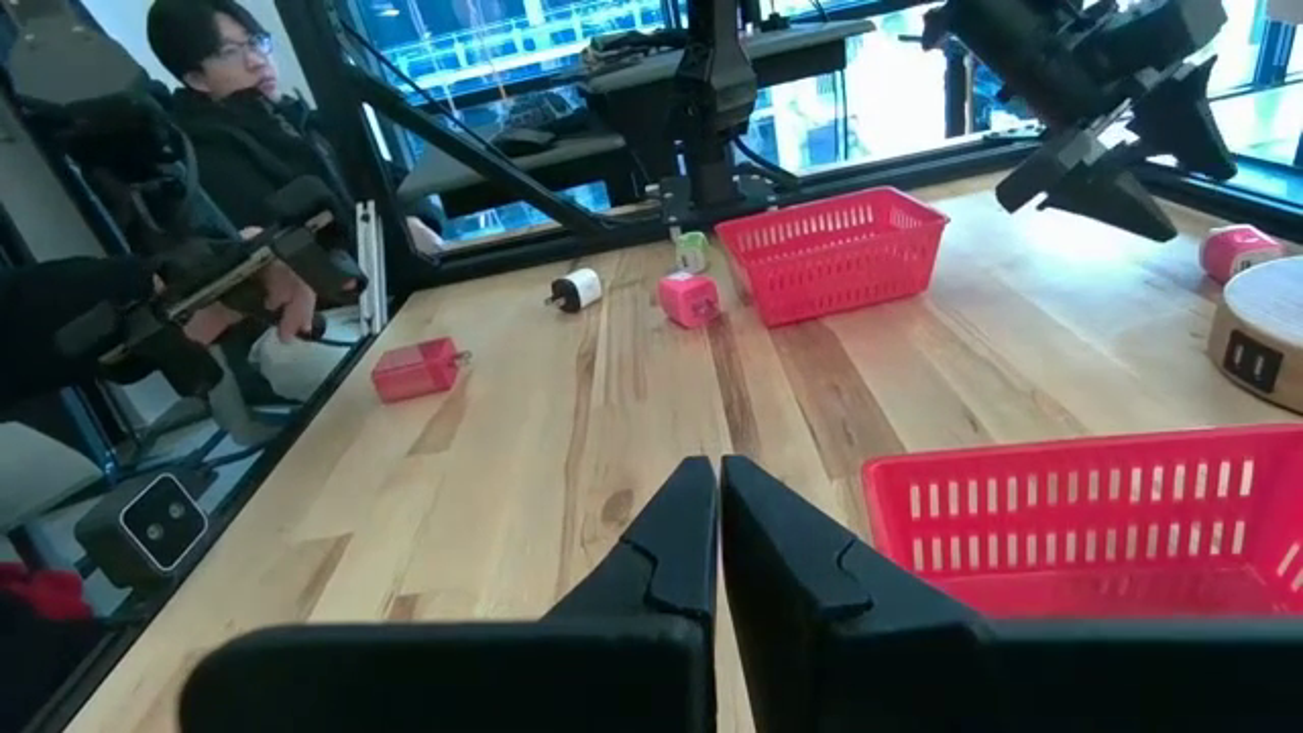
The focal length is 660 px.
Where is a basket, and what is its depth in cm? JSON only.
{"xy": [835, 255], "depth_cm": 46.7}
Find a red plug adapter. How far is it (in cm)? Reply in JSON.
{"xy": [414, 373], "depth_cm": 50.3}
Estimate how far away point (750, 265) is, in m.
0.468
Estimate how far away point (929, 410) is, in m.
0.371
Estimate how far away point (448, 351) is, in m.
0.527
